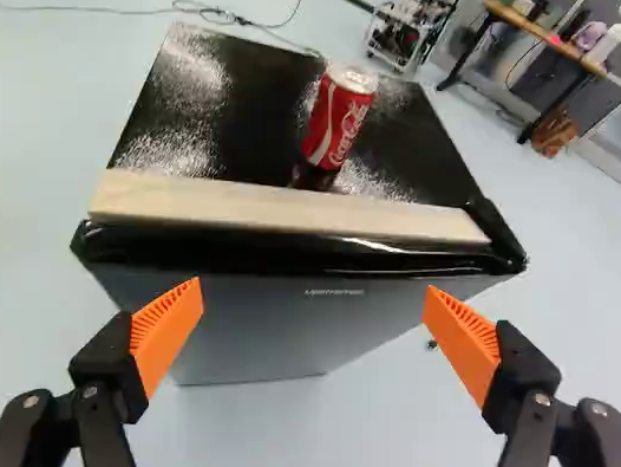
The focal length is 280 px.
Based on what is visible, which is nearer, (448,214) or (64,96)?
(448,214)

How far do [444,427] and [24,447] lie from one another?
1.239m

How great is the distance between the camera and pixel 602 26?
6.581ft

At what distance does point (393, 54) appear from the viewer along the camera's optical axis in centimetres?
255.5

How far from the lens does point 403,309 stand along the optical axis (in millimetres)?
413

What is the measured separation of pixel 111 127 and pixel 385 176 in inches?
56.39

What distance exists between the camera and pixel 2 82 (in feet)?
4.183

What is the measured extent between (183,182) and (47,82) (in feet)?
5.560

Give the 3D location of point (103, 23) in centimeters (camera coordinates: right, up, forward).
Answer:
(-132.4, 134.2, 175.7)

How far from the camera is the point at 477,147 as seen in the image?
2.231 metres

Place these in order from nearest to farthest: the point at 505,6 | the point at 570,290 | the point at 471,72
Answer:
the point at 570,290 → the point at 505,6 → the point at 471,72

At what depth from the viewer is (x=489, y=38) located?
2637 mm

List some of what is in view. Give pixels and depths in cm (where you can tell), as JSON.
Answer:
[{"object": "pale wooden strip", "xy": [281, 206], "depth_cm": 30.9}, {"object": "fridge", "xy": [263, 337]}, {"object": "red drink can", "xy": [337, 123], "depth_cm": 29.7}]

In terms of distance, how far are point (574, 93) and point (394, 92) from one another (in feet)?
9.398

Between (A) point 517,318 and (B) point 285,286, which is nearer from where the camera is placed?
(B) point 285,286

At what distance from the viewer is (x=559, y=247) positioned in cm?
176.6

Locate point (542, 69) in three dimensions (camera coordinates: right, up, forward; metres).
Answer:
(2.156, 1.525, 2.499)

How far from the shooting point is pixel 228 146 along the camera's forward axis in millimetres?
349
